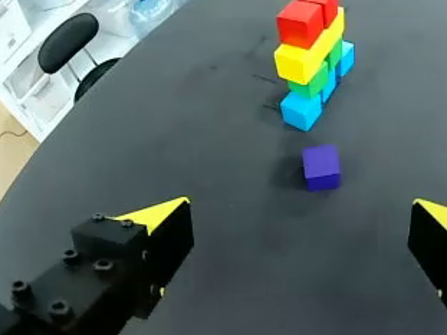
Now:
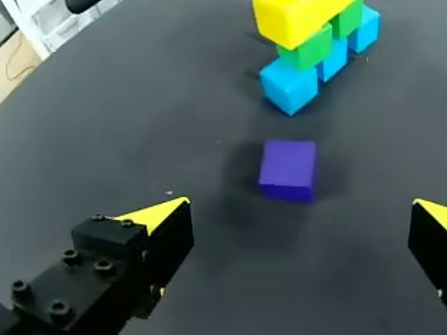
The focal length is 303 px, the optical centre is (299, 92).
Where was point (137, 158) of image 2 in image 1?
[193, 188]
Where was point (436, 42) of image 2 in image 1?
[398, 57]
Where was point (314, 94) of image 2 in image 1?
[319, 113]
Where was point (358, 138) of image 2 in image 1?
[359, 138]
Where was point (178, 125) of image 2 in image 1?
[221, 156]
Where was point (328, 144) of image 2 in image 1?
[341, 149]
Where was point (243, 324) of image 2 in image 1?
[317, 283]
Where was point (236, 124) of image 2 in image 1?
[267, 146]
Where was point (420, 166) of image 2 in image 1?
[406, 147]
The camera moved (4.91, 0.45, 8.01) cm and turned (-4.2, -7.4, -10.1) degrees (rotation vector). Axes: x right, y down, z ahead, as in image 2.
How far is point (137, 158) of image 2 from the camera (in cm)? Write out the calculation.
In image 1: (193, 188)
Lens distortion: too large to triangulate
Estimated depth ≈ 21.7 cm
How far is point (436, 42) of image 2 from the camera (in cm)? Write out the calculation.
In image 1: (398, 57)
Lens distortion: too large to triangulate
Estimated depth ≈ 27.1 cm
